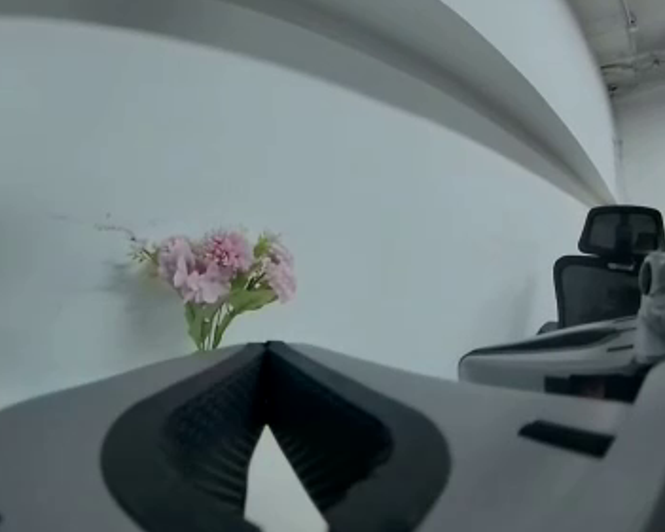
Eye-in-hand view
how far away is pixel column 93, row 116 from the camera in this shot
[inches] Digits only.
9.7
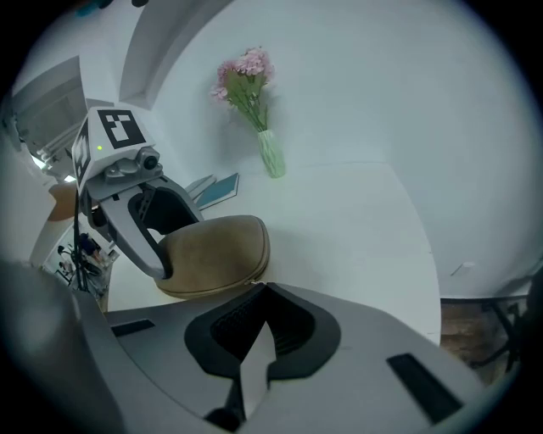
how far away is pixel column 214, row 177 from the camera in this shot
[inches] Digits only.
22.4
